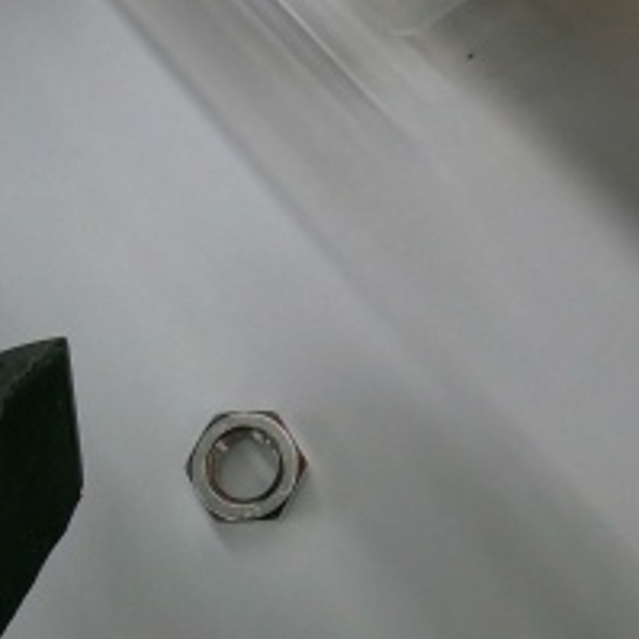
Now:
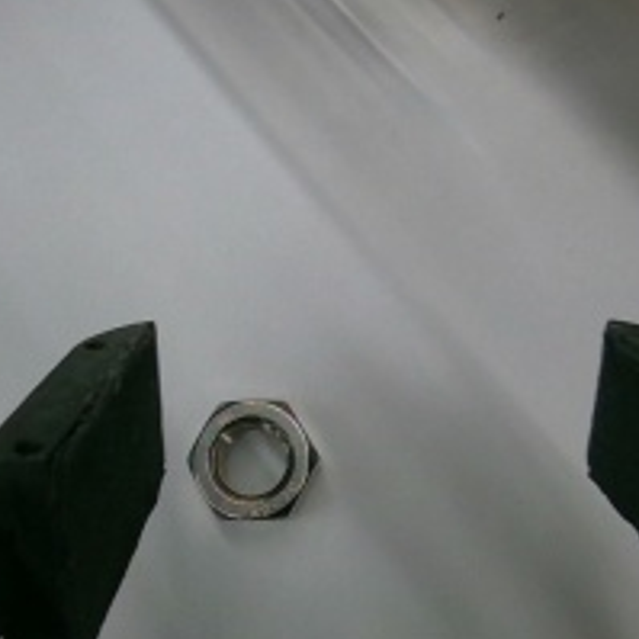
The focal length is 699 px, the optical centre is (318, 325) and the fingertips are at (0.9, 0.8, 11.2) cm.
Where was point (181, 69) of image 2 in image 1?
[173, 102]
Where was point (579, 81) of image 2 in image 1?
[544, 117]
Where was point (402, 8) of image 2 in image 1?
[381, 50]
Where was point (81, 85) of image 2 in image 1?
[78, 116]
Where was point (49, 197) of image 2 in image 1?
[49, 222]
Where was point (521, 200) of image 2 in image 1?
[494, 228]
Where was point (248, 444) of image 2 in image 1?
[241, 451]
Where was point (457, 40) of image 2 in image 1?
[431, 78]
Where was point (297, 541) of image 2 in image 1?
[288, 541]
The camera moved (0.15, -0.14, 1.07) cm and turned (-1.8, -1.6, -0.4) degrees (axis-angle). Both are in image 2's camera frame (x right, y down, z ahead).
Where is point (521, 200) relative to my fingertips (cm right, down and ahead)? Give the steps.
In image 1: (494, 228)
Lens distortion: small
Corrected for the turn = (494, 228) rotated by (1.8, 1.6, 0.4) degrees = (517, 206)
Shift in y = 206 − 200 = 6 px, too small to triangulate
Estimated depth ≈ 14.7 cm
Right of the camera = (x − centre x) × depth / focal length = (521 − 318) × 14.7 / 699 = 4.3 cm
Down from the camera = (y − centre y) × depth / focal length = (200 − 325) × 14.7 / 699 = -2.6 cm
From the fingertips = (right, down, depth) − fingertips = (4.3, -2.6, 14.7) − (0.9, 0.8, 11.2) = (3.4, -3.4, 3.5) cm
Between the fingers? no
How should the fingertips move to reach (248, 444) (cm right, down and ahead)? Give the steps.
In image 1: (241, 451)
Lens distortion: small
Corrected for the turn = (241, 451) rotated by (1.8, 1.6, 0.4) degrees = (260, 428)
Shift in y = 428 − 444 = -16 px
Pixels from centre = 428 − 325 = 103 px
Depth = (focal length × move down − pixels from centre × move ahead) / shift = (699 × (-0.14) − 103 × 1.07) / (-16) = (-97.86 − 110.21) / (-16) = -208.07 / (-16) = 13.0 cm
Right of the camera = (x − centre x) × depth / focal length = (248 − 318) × 13.0 / 699 = -1.3 cm
Down from the camera = (y − centre y) × depth / focal length = (444 − 325) × 13.0 / 699 = 2.2 cm
From the fingertips = (right, down, depth) − fingertips = (-1.3, 2.2, 13.0) − (0.9, 0.8, 11.2) = (-2.2, 1.4, 1.8) cm
Between the fingers? no
